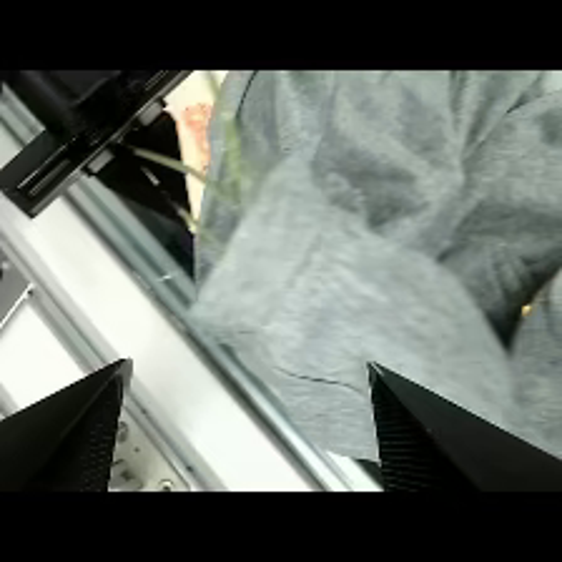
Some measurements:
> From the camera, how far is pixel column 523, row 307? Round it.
Approximately 43 cm.
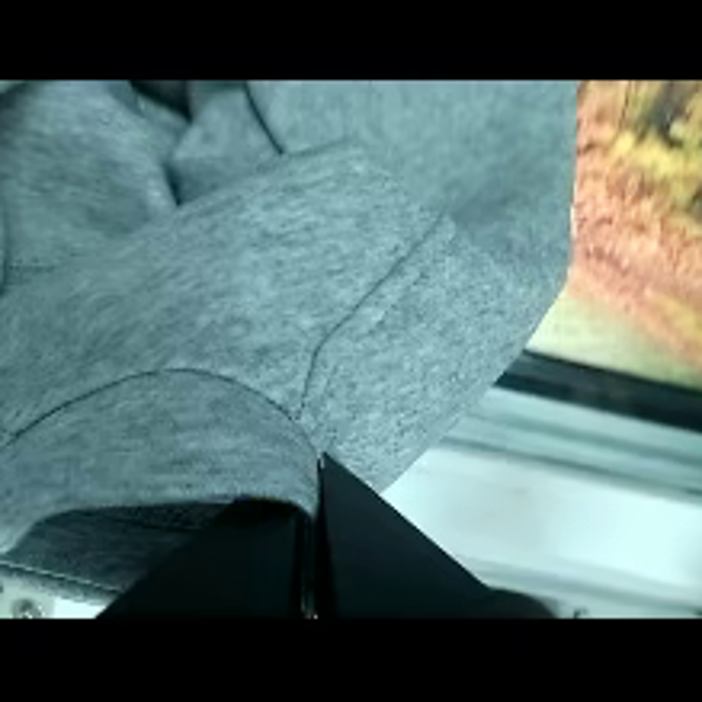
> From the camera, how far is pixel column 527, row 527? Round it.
Approximately 46 cm.
